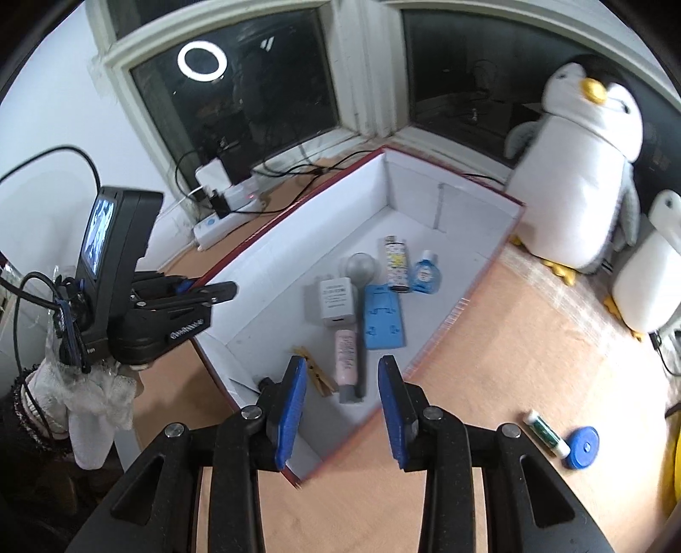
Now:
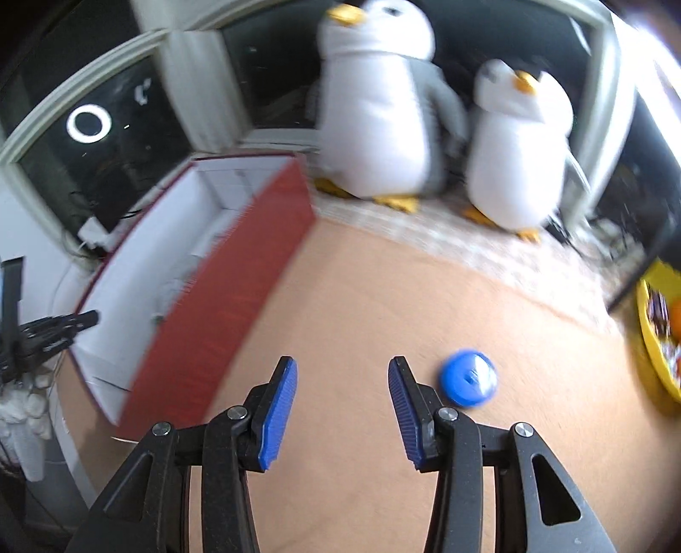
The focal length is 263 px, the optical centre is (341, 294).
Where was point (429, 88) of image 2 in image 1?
[626, 189]
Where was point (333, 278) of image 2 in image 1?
[510, 332]
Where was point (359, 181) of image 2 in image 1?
[540, 241]
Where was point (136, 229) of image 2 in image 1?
[306, 203]
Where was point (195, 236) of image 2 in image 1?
[355, 228]
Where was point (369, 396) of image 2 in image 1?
hidden
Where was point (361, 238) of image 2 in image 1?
[534, 299]
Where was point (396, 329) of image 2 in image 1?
[550, 395]
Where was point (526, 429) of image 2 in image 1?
on the gripper
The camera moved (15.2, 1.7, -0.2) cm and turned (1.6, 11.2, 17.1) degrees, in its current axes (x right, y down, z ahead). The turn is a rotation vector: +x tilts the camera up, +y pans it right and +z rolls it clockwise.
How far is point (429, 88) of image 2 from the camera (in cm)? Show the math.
In image 1: (626, 189)
Lens distortion: too large to triangulate
Depth by eye ≈ 20.8 cm
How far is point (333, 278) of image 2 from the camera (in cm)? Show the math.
In image 1: (510, 332)
Lens distortion: too large to triangulate
Depth by eye ≈ 28.3 cm
